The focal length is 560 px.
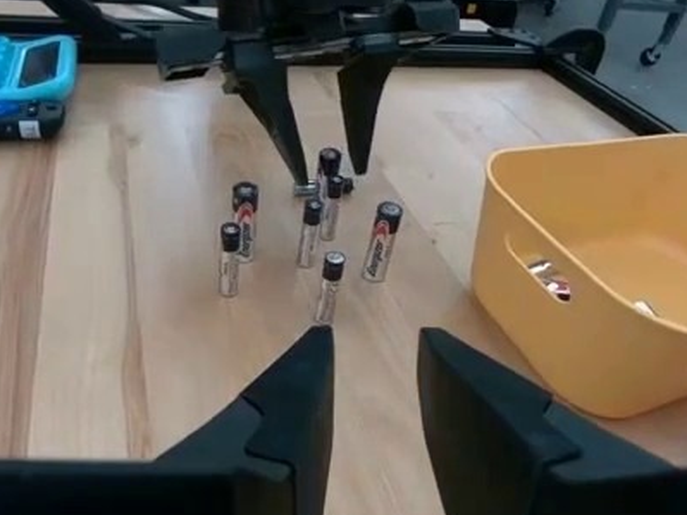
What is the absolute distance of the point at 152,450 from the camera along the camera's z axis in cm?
22.8

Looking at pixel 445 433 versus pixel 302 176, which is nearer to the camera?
pixel 445 433

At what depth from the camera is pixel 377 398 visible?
26.6 cm

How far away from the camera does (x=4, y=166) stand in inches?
14.29

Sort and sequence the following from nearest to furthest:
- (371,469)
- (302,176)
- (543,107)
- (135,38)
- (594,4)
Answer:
(371,469) < (302,176) < (135,38) < (543,107) < (594,4)

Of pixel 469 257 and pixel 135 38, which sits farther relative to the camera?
pixel 135 38

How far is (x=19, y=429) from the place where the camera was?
22.5 centimetres

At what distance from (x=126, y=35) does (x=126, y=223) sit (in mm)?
264

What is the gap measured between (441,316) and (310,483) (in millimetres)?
256

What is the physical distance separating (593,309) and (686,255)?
19.7 centimetres

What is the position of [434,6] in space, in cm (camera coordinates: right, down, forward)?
(5.4, -15.1, 33.2)

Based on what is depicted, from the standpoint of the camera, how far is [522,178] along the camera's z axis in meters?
0.325

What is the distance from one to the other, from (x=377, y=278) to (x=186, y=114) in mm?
236

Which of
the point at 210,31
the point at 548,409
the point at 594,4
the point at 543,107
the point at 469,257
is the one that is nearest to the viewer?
the point at 548,409

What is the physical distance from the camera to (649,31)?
3.863 metres

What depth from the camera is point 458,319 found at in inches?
12.50

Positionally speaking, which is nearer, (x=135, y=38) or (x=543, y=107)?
(x=135, y=38)

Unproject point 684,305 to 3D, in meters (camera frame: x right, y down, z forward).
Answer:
(0.212, 0.030, 0.353)

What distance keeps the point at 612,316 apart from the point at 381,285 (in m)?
0.132

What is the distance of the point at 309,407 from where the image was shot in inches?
2.79

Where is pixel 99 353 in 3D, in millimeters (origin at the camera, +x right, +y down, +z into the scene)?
(-116, 45, 259)

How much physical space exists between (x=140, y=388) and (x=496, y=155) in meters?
0.215

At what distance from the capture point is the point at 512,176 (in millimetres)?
320
